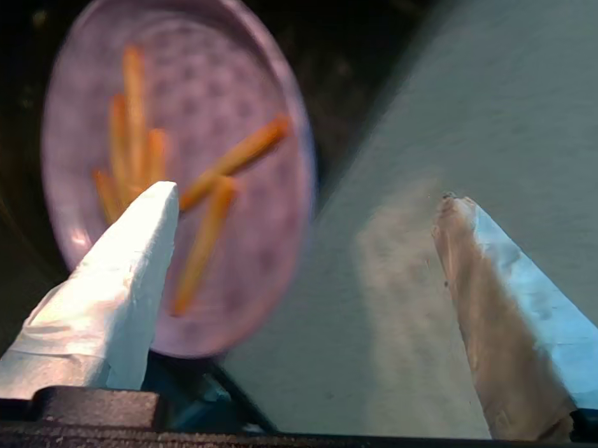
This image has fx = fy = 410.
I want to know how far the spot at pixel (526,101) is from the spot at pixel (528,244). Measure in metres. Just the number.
0.067
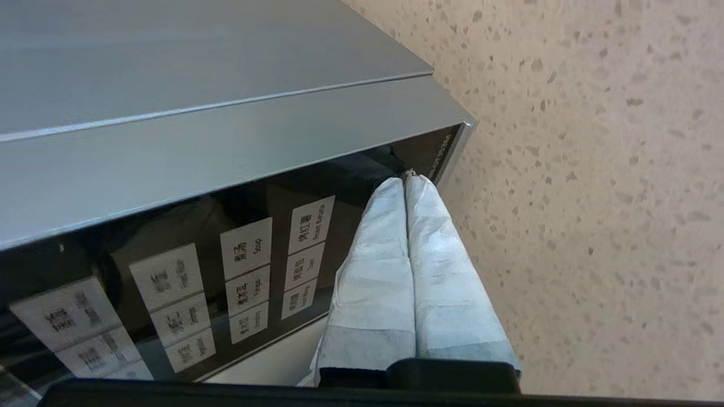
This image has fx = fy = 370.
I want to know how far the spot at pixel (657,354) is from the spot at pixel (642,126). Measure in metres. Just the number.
0.110
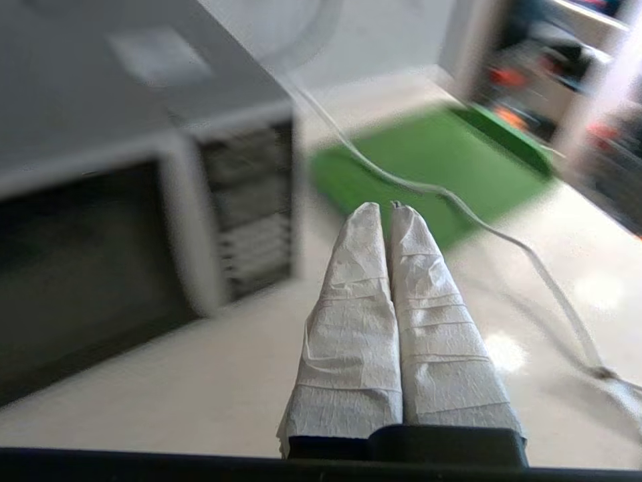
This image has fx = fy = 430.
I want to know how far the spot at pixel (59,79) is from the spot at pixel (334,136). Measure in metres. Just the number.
0.500
